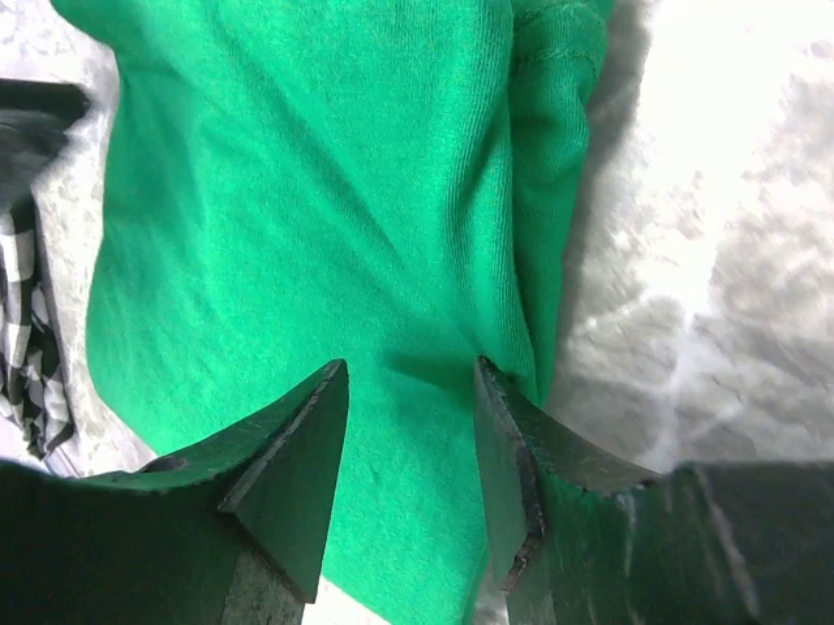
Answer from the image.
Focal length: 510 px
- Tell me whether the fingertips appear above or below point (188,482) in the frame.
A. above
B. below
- A.
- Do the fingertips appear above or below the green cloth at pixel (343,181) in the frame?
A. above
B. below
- B.
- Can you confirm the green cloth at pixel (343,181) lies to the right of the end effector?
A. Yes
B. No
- B.
